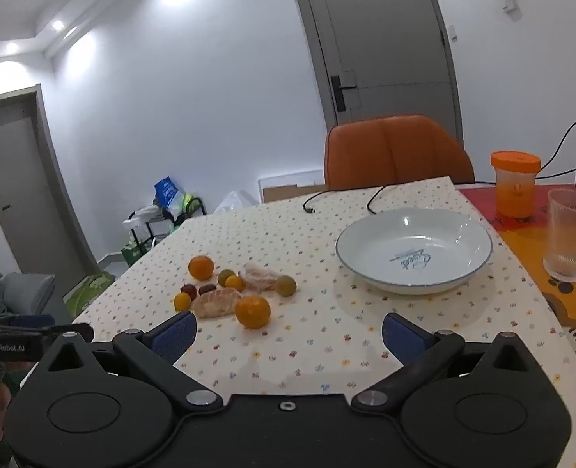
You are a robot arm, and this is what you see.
* **point (107, 232) z distance from camera:** 2.51 metres
* **point (47, 295) z distance from camera:** 1.19 metres
* **point (235, 199) z distance from camera:** 1.90 metres
* **point (482, 249) z distance from camera:** 0.30 metres
* **point (163, 187) z distance from camera:** 1.95 metres
* **point (206, 54) z distance from camera:** 1.67 metres
* **Euclidean distance point (206, 54) to point (107, 232):** 1.92 metres
* **point (203, 299) camera range:** 0.36 metres
